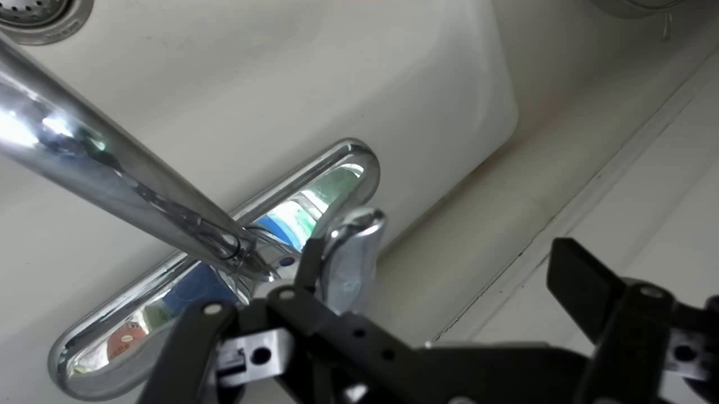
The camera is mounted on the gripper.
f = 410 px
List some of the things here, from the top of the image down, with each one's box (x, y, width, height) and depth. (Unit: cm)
1. white sink: [0, 0, 517, 403]; 41.8 cm
2. chrome faucet: [0, 36, 300, 267]; 12.5 cm

